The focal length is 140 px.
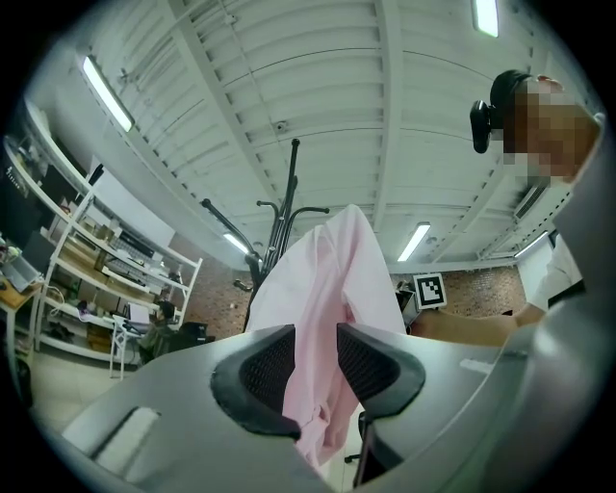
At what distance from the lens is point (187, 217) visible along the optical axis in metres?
2.38

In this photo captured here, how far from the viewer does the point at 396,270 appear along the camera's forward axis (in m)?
3.05

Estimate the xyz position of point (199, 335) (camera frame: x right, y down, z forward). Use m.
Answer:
(-0.993, 0.778, 0.988)

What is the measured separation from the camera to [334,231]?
25.5cm

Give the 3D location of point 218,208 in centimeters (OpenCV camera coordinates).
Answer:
(-166.9, -71.6, 232.1)

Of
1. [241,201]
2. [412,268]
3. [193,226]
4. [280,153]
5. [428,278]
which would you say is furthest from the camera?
[412,268]

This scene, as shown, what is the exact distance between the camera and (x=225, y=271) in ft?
13.23

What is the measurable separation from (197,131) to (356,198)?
218.2cm

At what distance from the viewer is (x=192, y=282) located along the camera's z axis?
195.2 cm

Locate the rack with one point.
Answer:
(289, 193)

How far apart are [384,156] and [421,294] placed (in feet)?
4.97

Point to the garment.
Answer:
(326, 278)

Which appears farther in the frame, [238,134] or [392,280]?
[392,280]

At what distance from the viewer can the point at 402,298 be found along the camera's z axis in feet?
0.78

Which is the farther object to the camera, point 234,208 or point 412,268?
point 412,268

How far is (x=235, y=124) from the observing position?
108.5 cm

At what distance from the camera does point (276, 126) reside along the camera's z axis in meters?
1.13

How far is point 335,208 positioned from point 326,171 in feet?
2.09

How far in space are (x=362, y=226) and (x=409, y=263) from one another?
3.60 meters
